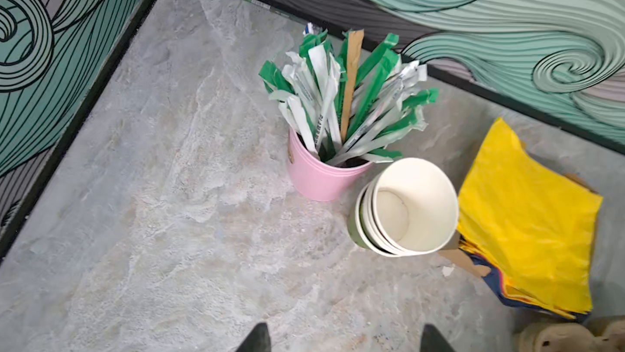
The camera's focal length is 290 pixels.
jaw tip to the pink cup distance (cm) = 24.5
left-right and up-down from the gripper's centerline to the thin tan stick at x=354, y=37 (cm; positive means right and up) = +0.9, +6.7
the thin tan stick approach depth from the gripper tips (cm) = 21.5
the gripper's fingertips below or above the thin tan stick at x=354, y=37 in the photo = below
